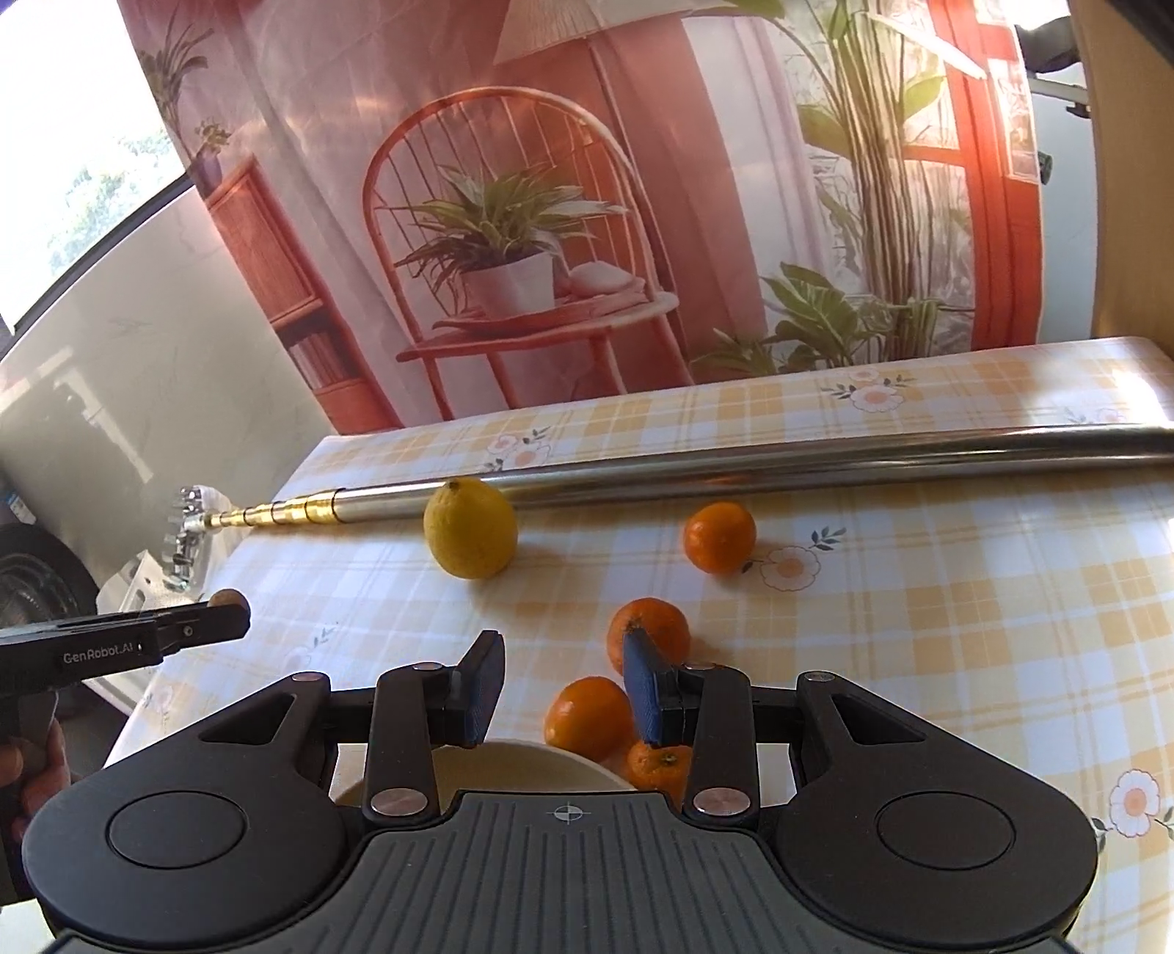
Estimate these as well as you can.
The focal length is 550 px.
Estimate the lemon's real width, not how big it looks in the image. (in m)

0.054

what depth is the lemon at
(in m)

0.299

